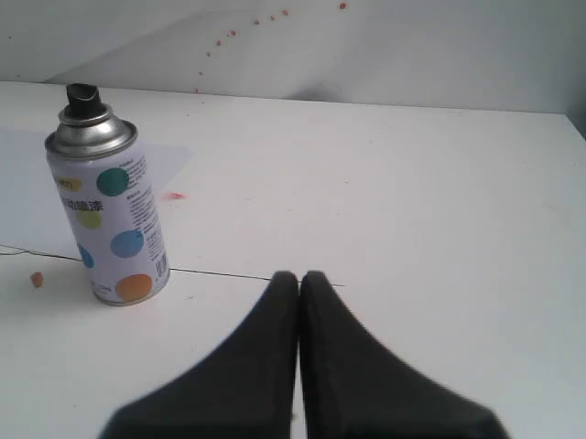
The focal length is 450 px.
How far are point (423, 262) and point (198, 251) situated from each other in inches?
7.98

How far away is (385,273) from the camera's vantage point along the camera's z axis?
0.390 meters

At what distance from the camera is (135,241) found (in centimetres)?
33.0

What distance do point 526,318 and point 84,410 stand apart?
31.8 cm

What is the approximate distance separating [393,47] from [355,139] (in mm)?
157

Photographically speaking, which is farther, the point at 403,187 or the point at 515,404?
the point at 403,187

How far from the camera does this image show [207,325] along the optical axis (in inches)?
13.50

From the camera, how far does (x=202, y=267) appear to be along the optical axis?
396mm

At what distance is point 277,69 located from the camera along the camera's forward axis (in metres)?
0.697

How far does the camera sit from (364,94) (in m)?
0.700

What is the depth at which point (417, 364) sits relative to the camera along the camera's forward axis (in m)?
0.314

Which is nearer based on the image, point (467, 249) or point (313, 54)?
point (467, 249)

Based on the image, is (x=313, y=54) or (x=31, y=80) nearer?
(x=313, y=54)

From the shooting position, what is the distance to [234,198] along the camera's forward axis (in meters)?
0.485

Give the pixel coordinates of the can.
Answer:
(109,219)

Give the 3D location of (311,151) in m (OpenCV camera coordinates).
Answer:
(0.025, -0.064, 0.577)

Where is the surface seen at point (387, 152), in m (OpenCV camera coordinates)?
(0.122, -0.063, 0.574)

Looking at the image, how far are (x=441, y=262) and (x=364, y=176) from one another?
0.157 metres
